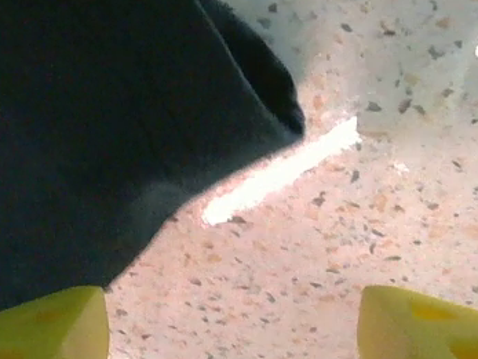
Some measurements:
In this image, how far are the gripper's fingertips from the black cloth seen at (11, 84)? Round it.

0.07 metres

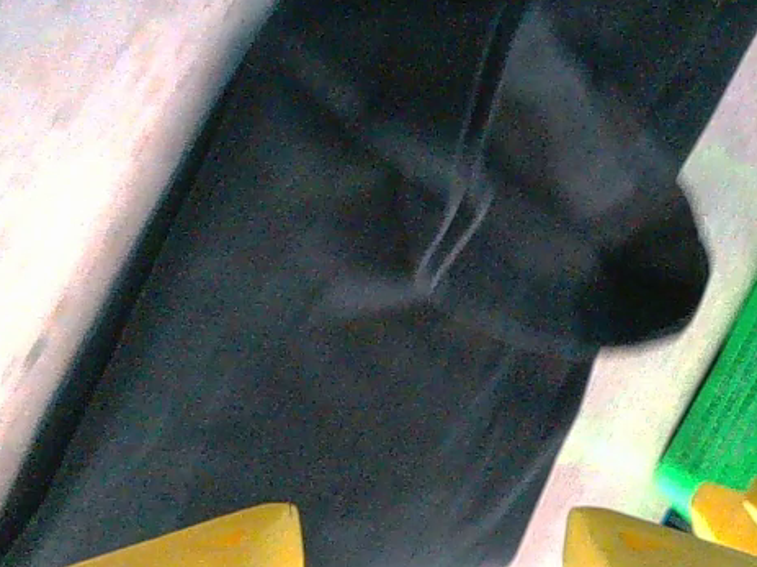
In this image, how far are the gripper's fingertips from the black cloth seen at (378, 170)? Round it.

0.11 metres

